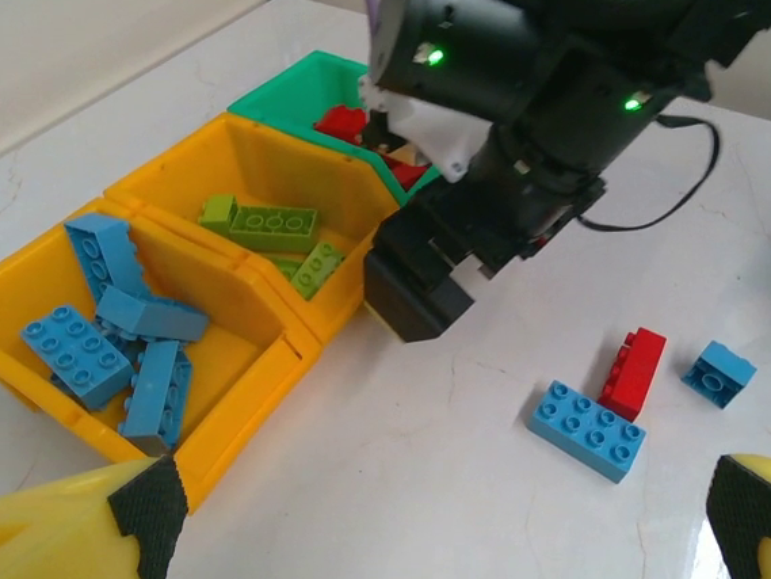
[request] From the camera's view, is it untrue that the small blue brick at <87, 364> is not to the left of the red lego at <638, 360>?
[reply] Yes.
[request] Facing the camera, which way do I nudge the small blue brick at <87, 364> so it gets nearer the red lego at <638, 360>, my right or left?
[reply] Left.
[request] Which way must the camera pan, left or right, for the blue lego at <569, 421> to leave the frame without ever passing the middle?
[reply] Left.
